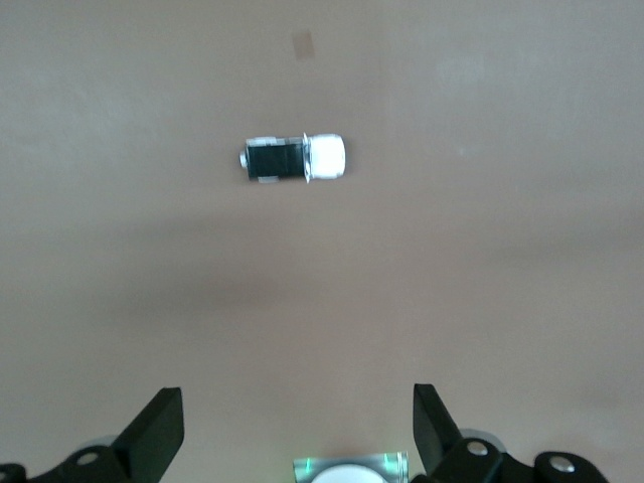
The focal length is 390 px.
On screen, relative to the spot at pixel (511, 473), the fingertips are higher.
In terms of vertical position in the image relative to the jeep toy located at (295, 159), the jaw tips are further down.
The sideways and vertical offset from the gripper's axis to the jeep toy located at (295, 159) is 2.8 centimeters to the left and 14.2 centimeters up.
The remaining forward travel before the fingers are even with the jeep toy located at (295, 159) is 34.5 centimeters.
